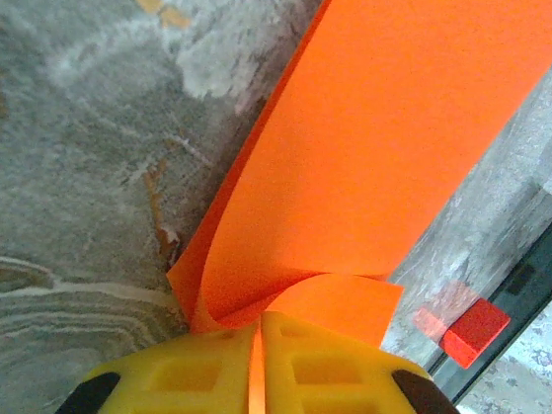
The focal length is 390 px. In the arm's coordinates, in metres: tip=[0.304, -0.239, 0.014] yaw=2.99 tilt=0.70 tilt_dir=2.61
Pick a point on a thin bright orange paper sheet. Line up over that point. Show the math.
Thin bright orange paper sheet: pixel (426, 45)
Where the gripper would land: (248, 327)
Offset right in the picture: about 0.040 m
Offset up in the picture: about 0.061 m
Picture right, in the arm's axes = (cos(yaw), sin(yaw)) = (cos(2.99), sin(2.99)) = (-0.989, 0.151)
Picture up, in the arm's axes = (-sin(yaw), cos(yaw)) = (-0.151, -0.989)
Move = offset right * picture right + offset up * picture up = 0.040 * (-0.989, 0.151) + 0.061 * (-0.151, -0.989) = (-0.049, -0.054) m
Target = tip + move = (0.304, -0.239) + (-0.049, -0.054) = (0.255, -0.293) m
Distance to move = sqrt((-0.049)^2 + (-0.054)^2) = 0.073 m
Lined up to begin with (within 0.02 m)? 0.073 >= 0.02, so no
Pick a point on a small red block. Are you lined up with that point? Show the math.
Small red block: pixel (481, 324)
Where the gripper would land: (248, 327)
Offset right in the picture: about 0.256 m
Offset up in the picture: about -0.240 m
Picture right, in the arm's axes = (cos(yaw), sin(yaw)) = (cos(2.99), sin(2.99)) = (-0.989, 0.151)
Picture up, in the arm's axes = (-sin(yaw), cos(yaw)) = (-0.151, -0.989)
Move = offset right * picture right + offset up * picture up = 0.256 * (-0.989, 0.151) + (-0.240) * (-0.151, -0.989) = (-0.217, 0.276) m
Target = tip + move = (0.304, -0.239) + (-0.217, 0.276) = (0.087, 0.037) m
Distance to move = sqrt((-0.217)^2 + 0.276^2) = 0.351 m
Lined up (within 0.02 m)? 0.351 >= 0.02, so no
